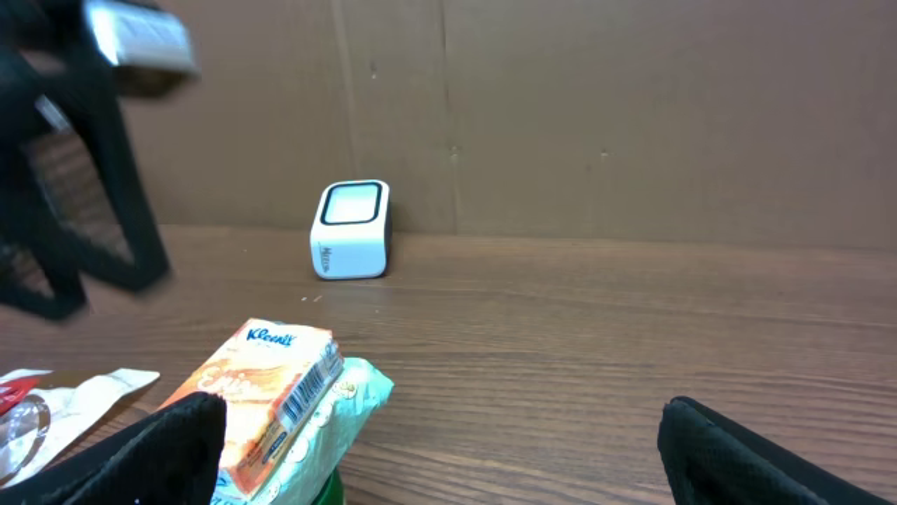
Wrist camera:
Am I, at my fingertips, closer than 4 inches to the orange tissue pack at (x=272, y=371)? nope
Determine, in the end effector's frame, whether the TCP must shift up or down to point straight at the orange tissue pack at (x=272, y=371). down
